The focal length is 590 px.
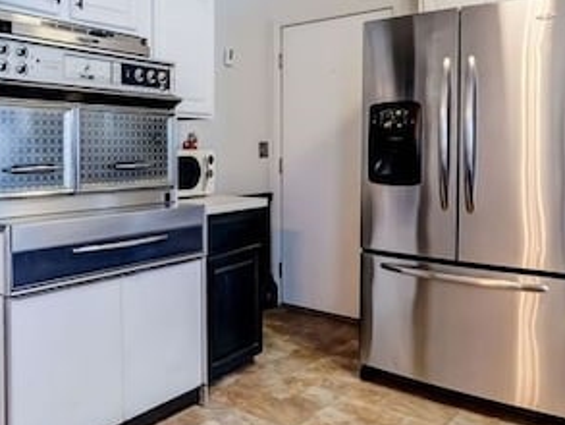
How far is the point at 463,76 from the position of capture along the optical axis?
293 cm

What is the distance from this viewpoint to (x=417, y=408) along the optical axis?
3077mm

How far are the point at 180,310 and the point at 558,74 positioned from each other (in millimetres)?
1938

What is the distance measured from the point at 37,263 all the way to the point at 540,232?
2.16 metres

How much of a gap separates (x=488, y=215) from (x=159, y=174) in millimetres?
1531

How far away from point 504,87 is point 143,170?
1.67 m

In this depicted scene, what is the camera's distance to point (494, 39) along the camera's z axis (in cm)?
286

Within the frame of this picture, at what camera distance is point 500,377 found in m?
2.99

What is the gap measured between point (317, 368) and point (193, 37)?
6.63ft

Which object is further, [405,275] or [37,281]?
[405,275]

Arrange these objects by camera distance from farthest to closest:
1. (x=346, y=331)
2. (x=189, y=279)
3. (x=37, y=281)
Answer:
1. (x=346, y=331)
2. (x=189, y=279)
3. (x=37, y=281)

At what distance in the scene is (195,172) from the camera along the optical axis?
3.60 meters

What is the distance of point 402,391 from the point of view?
10.7 feet

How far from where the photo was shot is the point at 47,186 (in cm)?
219

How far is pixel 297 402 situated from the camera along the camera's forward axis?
9.92ft

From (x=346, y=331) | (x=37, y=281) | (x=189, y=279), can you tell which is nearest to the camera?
(x=37, y=281)

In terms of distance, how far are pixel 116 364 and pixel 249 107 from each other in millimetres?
2523

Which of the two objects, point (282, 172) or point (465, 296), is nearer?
point (465, 296)

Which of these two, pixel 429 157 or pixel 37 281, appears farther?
pixel 429 157

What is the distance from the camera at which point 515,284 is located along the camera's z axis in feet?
9.59

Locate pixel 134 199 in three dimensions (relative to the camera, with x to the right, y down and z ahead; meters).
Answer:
(-0.69, -0.06, 2.62)

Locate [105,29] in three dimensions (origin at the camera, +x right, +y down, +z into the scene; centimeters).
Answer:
(-87, -90, 274)

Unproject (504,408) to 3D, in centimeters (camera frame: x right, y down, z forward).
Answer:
(99, 90, 306)
